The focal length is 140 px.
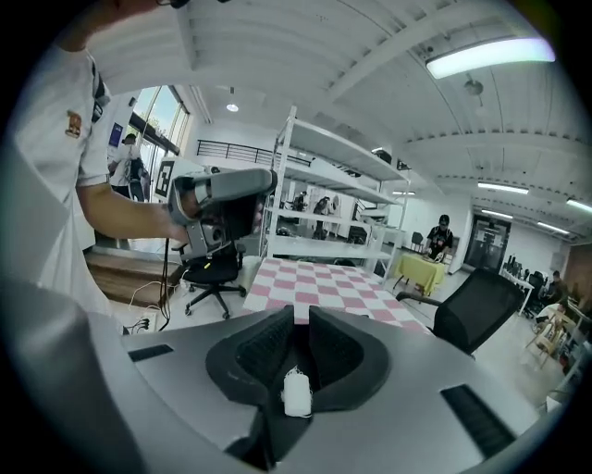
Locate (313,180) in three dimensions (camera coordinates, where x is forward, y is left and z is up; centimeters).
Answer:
(150.2, -16.8, 64.8)

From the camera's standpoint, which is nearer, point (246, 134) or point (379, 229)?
point (379, 229)

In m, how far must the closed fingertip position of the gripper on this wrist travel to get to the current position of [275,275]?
0.461

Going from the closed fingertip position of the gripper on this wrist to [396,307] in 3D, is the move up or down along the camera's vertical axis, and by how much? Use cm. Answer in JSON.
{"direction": "down", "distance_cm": 20.8}

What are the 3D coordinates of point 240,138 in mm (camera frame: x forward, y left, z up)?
(5206, 2593, 4427)

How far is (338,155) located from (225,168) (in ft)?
19.135

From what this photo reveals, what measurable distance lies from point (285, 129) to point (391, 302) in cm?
157.0

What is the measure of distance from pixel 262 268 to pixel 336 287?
0.317 meters

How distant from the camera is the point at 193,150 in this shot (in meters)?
4.526

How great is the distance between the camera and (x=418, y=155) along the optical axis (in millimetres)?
2269

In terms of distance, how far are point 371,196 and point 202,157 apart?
6.861 meters

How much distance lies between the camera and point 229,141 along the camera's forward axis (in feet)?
16.781

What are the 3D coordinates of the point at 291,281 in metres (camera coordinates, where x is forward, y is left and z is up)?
(0.523, 0.024, -0.170)

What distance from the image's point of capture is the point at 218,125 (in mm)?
4711

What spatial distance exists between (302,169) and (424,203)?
5530 mm

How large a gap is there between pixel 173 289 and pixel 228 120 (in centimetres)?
706.9

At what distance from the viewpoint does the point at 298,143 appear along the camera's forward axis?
1.424m

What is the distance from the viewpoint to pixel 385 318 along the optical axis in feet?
1.221

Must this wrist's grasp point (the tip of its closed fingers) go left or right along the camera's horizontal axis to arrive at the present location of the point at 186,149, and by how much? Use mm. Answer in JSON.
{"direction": "left", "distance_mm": 4251}

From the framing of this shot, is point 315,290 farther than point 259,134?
No

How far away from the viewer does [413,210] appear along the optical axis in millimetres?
4535

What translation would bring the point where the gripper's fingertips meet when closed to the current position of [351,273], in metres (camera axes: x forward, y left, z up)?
(0.584, -0.282, -0.134)

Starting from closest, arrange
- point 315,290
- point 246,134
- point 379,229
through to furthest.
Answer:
1. point 315,290
2. point 379,229
3. point 246,134

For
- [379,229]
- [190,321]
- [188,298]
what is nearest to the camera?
[190,321]

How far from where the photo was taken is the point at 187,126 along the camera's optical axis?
3656 mm

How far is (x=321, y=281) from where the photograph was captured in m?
0.557

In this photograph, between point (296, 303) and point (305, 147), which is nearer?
point (296, 303)
